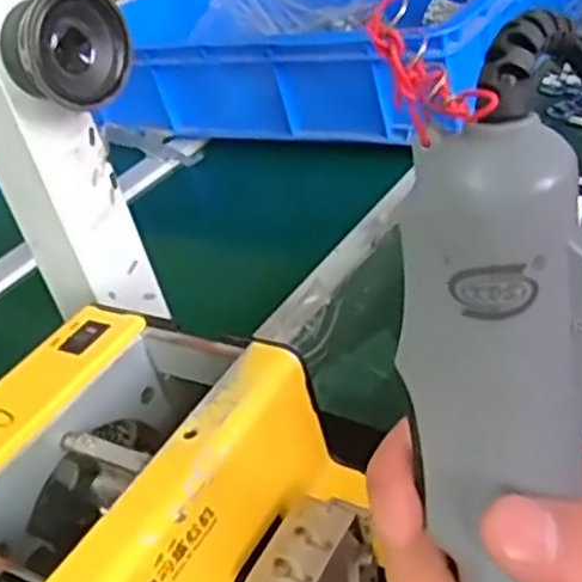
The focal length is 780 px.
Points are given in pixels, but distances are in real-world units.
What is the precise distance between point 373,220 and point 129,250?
0.28 m

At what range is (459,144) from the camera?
15.5 centimetres

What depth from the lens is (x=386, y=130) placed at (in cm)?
76.0

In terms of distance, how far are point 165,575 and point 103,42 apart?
23.0cm

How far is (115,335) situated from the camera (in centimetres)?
35.8

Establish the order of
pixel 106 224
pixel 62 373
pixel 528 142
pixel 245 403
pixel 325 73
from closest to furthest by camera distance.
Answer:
pixel 528 142 → pixel 245 403 → pixel 62 373 → pixel 106 224 → pixel 325 73

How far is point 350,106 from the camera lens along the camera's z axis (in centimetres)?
76.6

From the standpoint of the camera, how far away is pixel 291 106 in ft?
2.69

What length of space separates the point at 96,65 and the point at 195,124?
22.68 inches

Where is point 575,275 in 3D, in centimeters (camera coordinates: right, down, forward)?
(5.8, -0.3, 15.5)

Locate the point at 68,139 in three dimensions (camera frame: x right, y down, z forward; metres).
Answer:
(-0.107, -0.074, 0.381)

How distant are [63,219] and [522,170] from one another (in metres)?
0.28

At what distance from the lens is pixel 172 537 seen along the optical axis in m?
0.27

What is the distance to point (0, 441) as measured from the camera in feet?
1.03

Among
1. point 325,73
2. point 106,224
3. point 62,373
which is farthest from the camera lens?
point 325,73

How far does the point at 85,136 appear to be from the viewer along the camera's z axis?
389 mm

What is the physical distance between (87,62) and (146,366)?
140 millimetres

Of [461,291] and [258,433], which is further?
[258,433]

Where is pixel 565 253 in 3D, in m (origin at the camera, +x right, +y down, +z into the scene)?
(0.055, -0.008, 0.154)

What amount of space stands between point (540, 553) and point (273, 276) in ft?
2.91

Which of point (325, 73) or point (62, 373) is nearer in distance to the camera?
point (62, 373)

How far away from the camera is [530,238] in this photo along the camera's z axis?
15.3cm

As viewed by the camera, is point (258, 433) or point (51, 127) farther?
point (51, 127)
